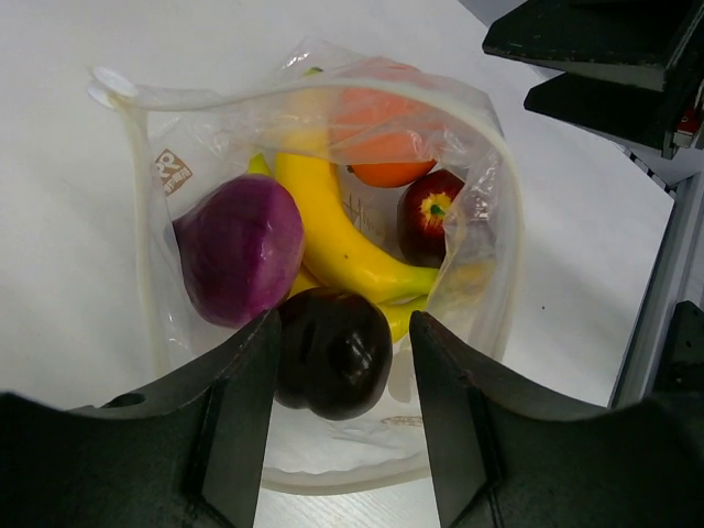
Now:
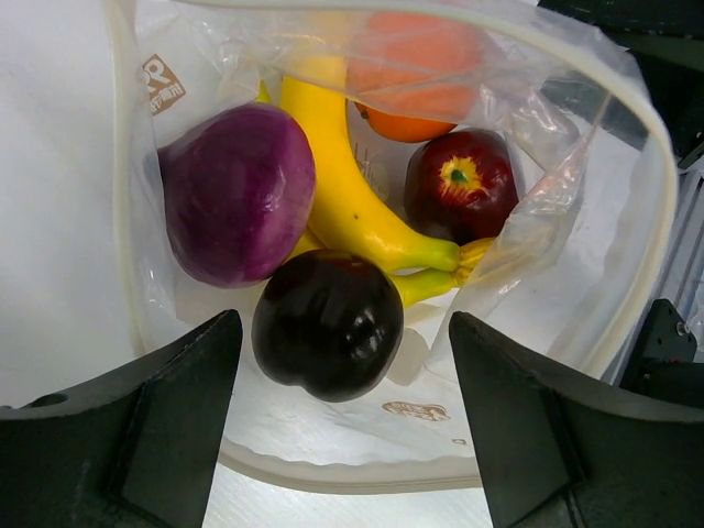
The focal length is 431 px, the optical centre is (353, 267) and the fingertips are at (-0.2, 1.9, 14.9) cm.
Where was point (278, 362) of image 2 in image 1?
[285, 388]
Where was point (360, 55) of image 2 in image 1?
[323, 124]
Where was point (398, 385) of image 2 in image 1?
[402, 403]
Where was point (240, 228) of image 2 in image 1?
[240, 276]
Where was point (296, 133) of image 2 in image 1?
[281, 194]
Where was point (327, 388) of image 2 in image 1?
[329, 408]
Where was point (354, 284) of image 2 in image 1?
[341, 313]
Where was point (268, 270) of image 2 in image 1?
[268, 308]
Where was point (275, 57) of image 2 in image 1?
[258, 138]
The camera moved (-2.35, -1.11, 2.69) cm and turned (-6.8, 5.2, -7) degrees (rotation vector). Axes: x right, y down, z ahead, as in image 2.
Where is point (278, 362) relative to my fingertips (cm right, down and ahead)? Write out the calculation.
Match in image 1: (285, 388)
Lens distortion: small
Without the rotation = (285, 388) rotated by (6.8, -5.2, 7) degrees = (235, 325)
Shift in x = 235 - 278 = -43 px
Pixels from centre = 235 - 353 = -118 px
Depth = (focal length × move right - pixels from centre × move ahead) / shift = (431 × (-2.35) - (-118) × 2.69) / (-43) = (-1012.85 - (-317.42)) / (-43) = -695.43 / (-43) = 16.2 cm
Right of the camera = (x - centre x) × depth / focal length = (278 - 353) × 16.2 / 431 = -2.8 cm
Down from the camera = (y - centre y) × depth / focal length = (362 - 267) × 16.2 / 431 = 3.6 cm
Offset = (right, down, depth) - fingertips = (-2.8, 3.6, 16.2) - (-0.2, 1.9, 14.9) = (-2.6, 1.7, 1.3) cm
Between the fingers? no
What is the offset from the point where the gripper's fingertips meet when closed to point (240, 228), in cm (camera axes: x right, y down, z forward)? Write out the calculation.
Match in image 1: (240, 276)
Lens distortion: small
Without the rotation = (240, 276) rotated by (6.8, -5.2, 7) degrees = (199, 207)
Shift in x = 199 - 240 = -41 px
Pixels from centre = 199 - 353 = -154 px
Depth = (focal length × move right - pixels from centre × move ahead) / shift = (431 × (-2.35) - (-154) × 2.69) / (-41) = (-1012.85 - (-414.26)) / (-41) = -598.59 / (-41) = 14.6 cm
Right of the camera = (x - centre x) × depth / focal length = (240 - 353) × 14.6 / 431 = -3.8 cm
Down from the camera = (y - centre y) × depth / focal length = (228 - 267) × 14.6 / 431 = -1.3 cm
Offset = (right, down, depth) - fingertips = (-3.8, -1.3, 14.6) - (-0.2, 1.9, 14.9) = (-3.6, -3.2, -0.3) cm
Between the fingers? no
